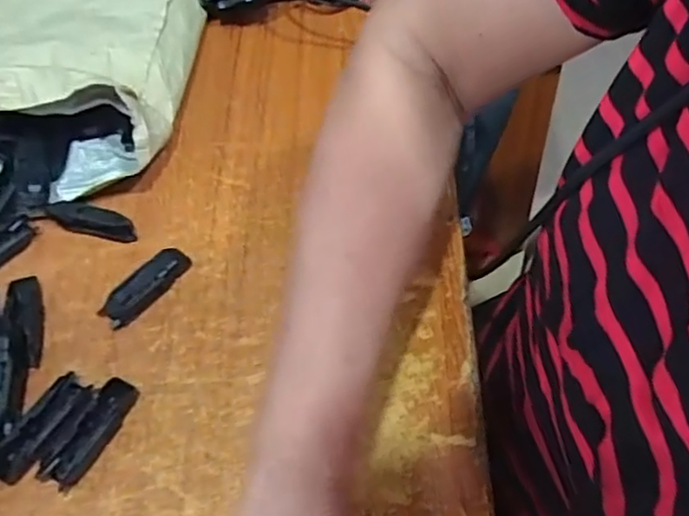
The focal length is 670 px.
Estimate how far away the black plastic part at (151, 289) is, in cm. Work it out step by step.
Edge pixels: (106, 318), (184, 253)
Real span ≈ 7.0 cm
Span in pixels = √((184 − 106)² + (318 − 253)²) = 102 px
Distance from the camera = focal length × real span ÷ span in pixels = 670 × 7.0 ÷ 102 = 46.0 cm
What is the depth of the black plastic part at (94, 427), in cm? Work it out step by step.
Edge pixels: (131, 384), (49, 480)
Real span ≈ 7.6 cm
Span in pixels = √((131 − 49)² + (480 − 384)²) = 126 px
Distance from the camera = focal length × real span ÷ span in pixels = 670 × 7.6 ÷ 126 = 40.4 cm
